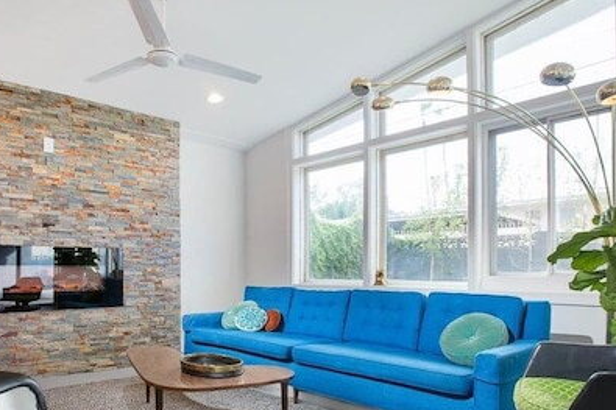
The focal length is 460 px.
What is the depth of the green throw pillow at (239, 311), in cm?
447.7
